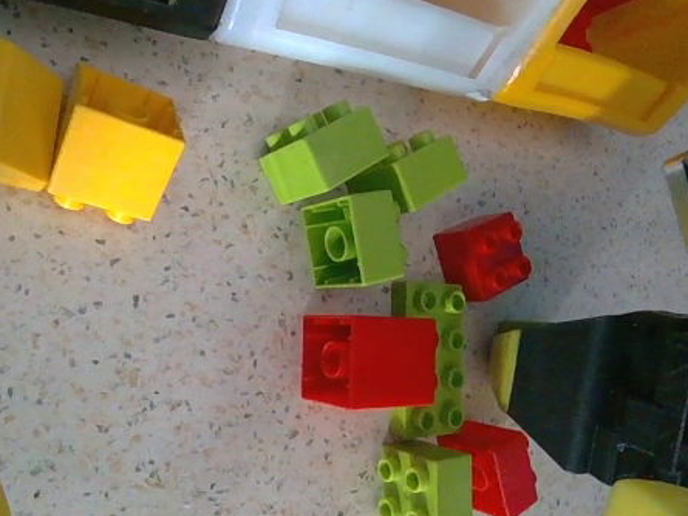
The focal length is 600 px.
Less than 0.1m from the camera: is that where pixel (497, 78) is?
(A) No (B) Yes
A
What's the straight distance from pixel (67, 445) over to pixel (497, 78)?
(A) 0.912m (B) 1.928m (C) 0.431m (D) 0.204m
D
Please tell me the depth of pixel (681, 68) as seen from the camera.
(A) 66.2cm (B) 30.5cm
B
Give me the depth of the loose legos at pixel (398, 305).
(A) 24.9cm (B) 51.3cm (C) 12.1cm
A
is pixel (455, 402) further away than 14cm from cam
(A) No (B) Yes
B
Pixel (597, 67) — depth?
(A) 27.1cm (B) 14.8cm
A
